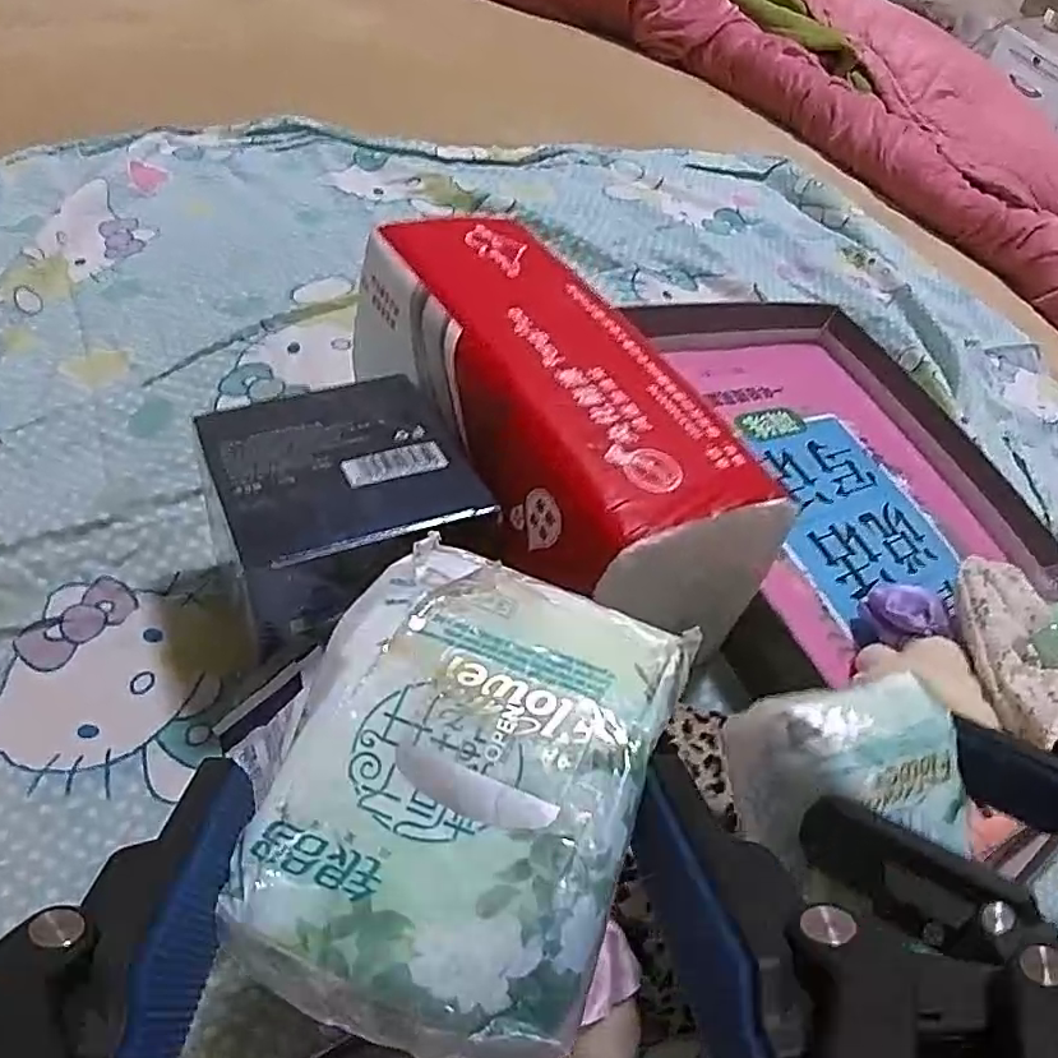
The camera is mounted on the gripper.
Turning the photo upside down by flipping it top to bottom, on which side would the black box near <322, 486> appear, left or right? Answer: left
If the gripper is at the image centre, which way, left or right, must it move in the image to get away from the purple scrunchie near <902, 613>? Answer: left
